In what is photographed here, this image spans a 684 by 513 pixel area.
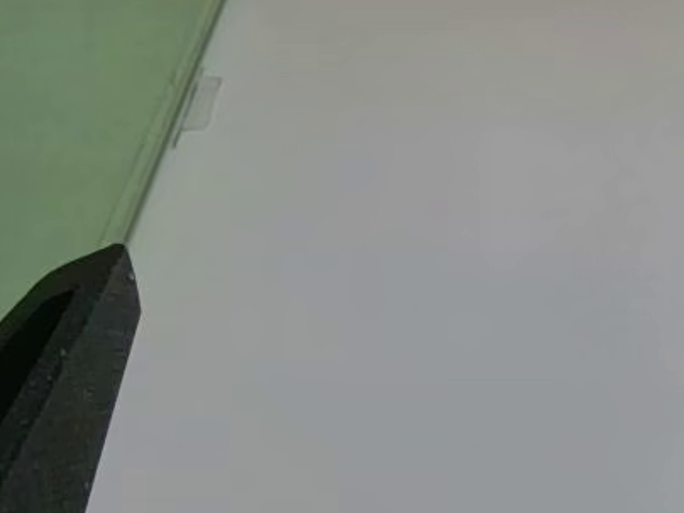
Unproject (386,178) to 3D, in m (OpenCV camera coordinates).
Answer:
(0.014, -0.022, 0.324)

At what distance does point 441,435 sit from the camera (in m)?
0.246

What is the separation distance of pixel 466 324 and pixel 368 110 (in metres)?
0.104

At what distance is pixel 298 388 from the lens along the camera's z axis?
0.856 feet

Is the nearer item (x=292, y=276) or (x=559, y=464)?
(x=559, y=464)

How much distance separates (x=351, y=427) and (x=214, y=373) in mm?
38

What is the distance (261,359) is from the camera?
0.883 ft

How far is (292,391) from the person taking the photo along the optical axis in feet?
0.853

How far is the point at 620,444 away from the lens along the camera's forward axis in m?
0.240

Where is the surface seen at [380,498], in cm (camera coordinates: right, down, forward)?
(0.9, 5.2, 23.3)

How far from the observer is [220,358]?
0.271m

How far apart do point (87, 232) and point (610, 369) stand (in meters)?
0.146

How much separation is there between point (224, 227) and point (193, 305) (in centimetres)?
3.3

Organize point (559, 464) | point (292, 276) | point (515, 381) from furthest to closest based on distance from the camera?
point (292, 276) > point (515, 381) > point (559, 464)

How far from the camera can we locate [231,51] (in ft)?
1.276

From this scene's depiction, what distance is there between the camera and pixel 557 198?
31.2 cm

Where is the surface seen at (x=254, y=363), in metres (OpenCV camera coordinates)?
(-0.020, 0.026, 0.268)

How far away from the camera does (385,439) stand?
246 millimetres

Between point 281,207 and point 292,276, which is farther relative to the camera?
point 281,207

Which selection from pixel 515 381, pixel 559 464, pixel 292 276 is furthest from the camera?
pixel 292 276

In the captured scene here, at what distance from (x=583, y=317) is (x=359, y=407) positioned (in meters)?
0.063

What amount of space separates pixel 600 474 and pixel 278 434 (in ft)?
0.238

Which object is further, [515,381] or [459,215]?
[459,215]
